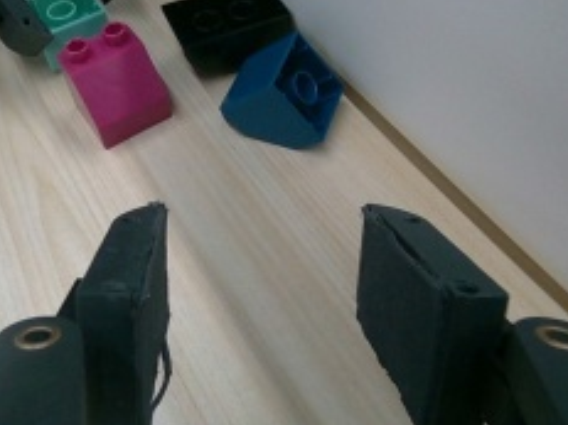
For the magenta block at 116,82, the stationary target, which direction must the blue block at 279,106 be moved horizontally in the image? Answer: left
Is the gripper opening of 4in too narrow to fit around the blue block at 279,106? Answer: no
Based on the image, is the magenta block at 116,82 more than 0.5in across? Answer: yes
